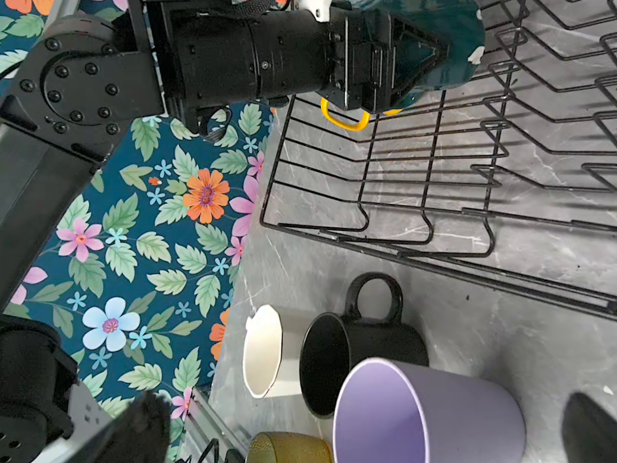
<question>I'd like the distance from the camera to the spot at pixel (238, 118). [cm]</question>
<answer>About 88.3 cm from the camera.</answer>
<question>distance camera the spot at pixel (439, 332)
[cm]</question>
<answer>The spot at pixel (439, 332) sits about 38.3 cm away.</answer>
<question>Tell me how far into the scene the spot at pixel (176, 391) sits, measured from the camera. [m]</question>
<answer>Its depth is about 0.860 m.</answer>
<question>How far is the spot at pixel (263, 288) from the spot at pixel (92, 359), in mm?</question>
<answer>Close to 334 mm.</answer>
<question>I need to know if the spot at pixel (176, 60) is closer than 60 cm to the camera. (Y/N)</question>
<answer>Y</answer>
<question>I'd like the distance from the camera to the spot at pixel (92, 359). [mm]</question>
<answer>It's roughly 787 mm from the lens.</answer>
